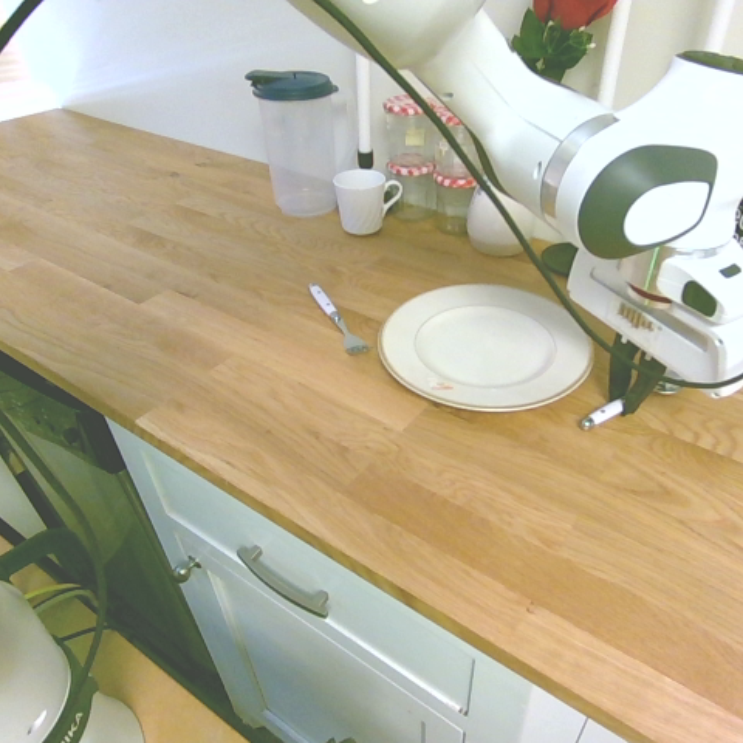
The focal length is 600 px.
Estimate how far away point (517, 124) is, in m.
0.460
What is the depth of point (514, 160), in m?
0.464
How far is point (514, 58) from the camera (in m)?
0.437
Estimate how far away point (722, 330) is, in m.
0.479
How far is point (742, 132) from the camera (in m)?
0.415
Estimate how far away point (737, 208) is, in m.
0.465
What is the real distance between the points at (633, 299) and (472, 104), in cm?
24.0
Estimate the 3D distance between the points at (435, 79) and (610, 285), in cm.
27.1
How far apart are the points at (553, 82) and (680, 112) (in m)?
0.114
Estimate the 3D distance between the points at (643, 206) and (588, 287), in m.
0.209
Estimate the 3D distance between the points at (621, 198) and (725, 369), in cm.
18.9
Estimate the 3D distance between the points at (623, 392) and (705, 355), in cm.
13.7
